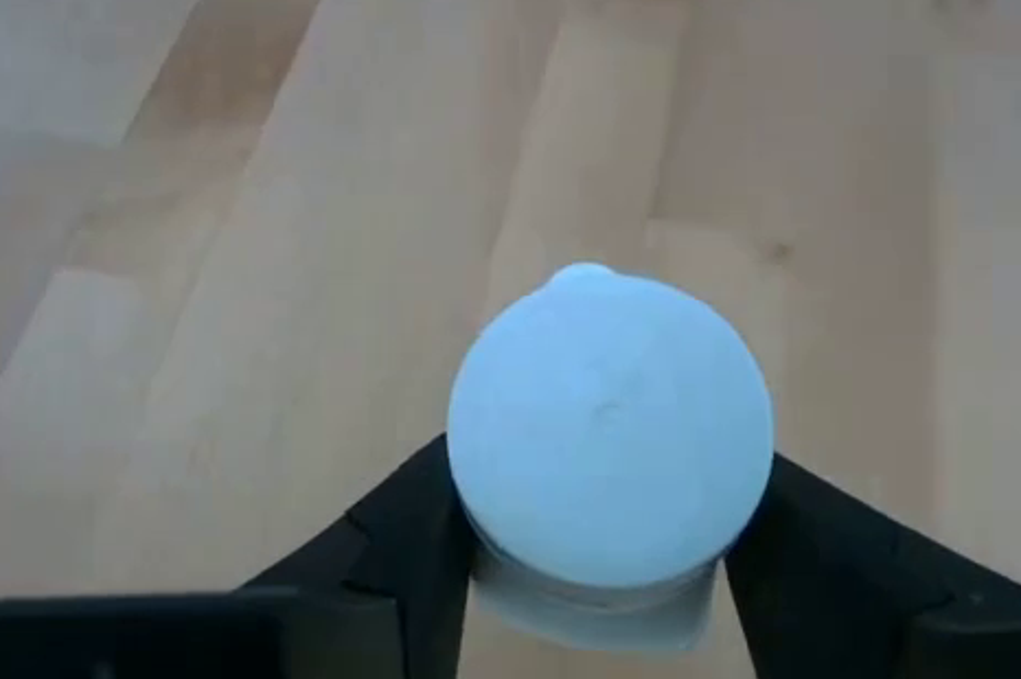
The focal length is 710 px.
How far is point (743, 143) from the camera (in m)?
0.253
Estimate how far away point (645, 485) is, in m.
0.081
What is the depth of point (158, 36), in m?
0.271
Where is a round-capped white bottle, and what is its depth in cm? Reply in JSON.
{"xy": [607, 423], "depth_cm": 8.3}
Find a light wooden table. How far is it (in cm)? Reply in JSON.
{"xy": [165, 235], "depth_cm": 23.9}
